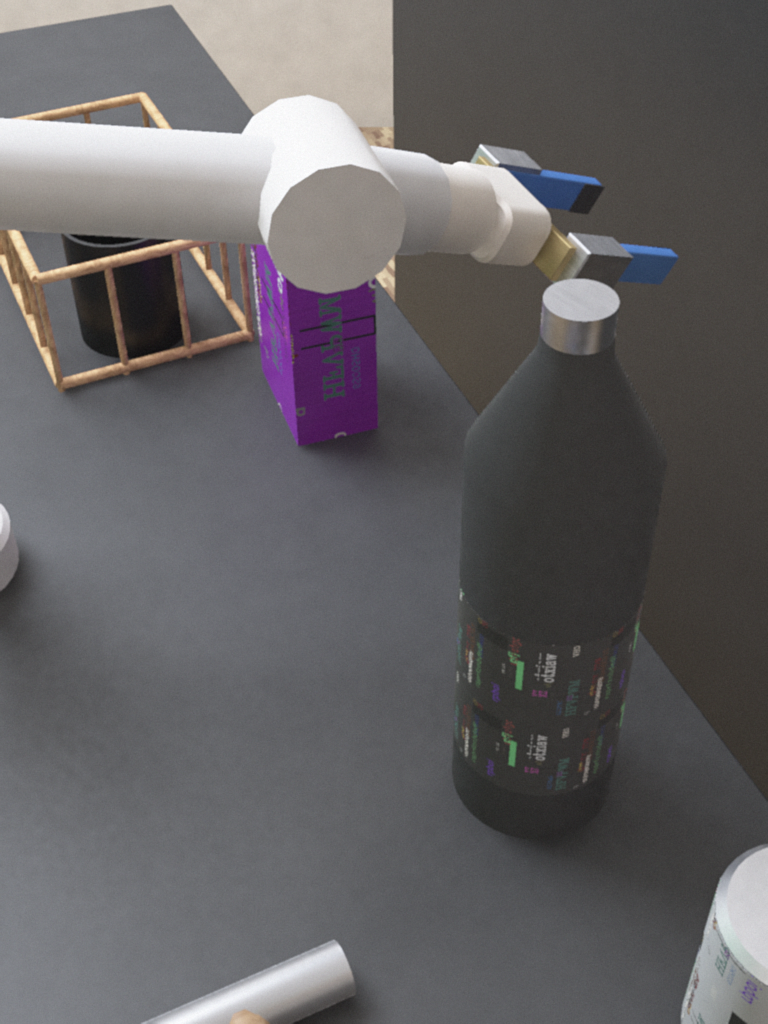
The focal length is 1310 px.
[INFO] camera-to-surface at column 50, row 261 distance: 44.3 inches
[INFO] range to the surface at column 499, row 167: 30.5 inches
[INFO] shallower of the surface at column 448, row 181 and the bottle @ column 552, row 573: the bottle @ column 552, row 573
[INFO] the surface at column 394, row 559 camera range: 33.6 inches
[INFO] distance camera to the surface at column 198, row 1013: 23.7 inches
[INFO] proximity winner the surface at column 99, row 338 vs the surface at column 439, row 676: the surface at column 439, row 676
